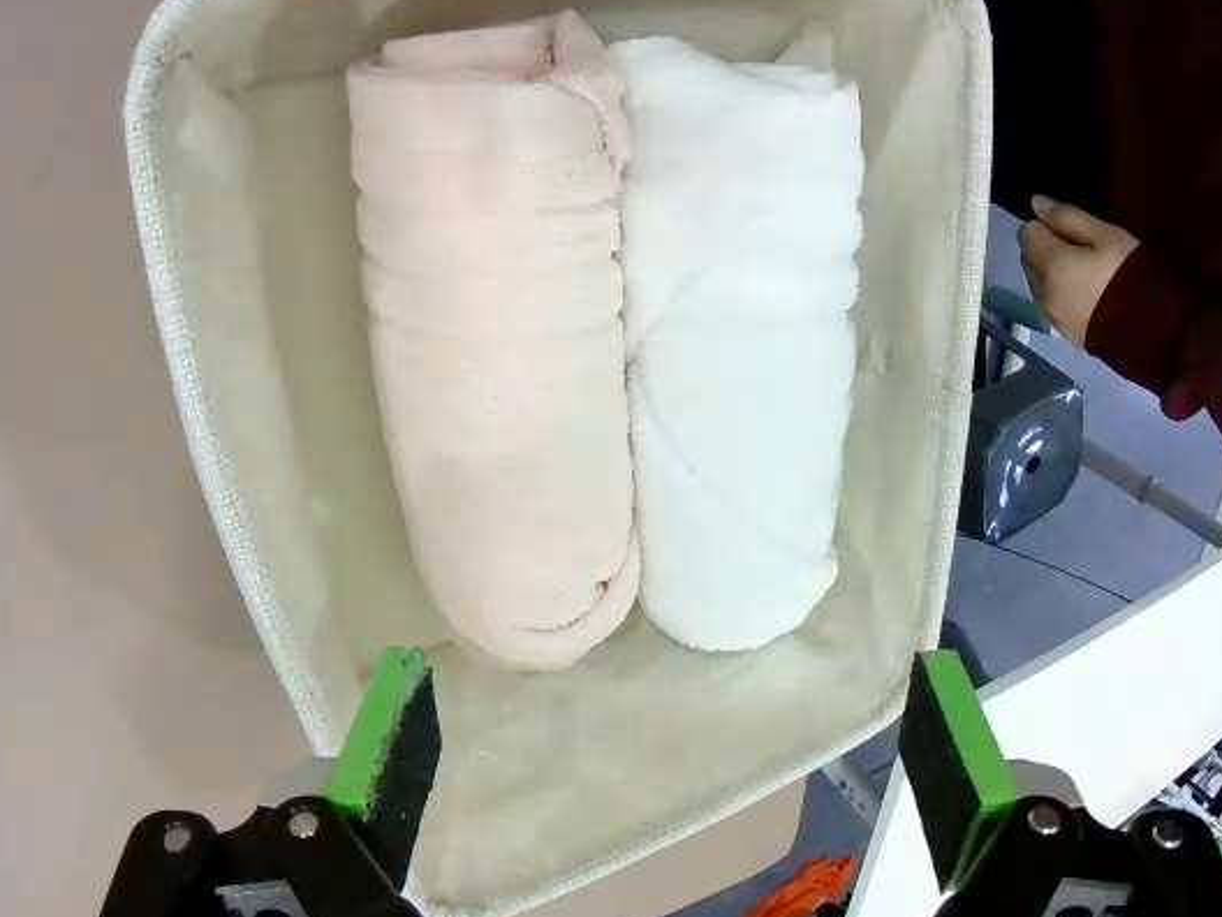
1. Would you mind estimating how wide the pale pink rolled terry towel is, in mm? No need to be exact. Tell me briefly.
Something like 76 mm.
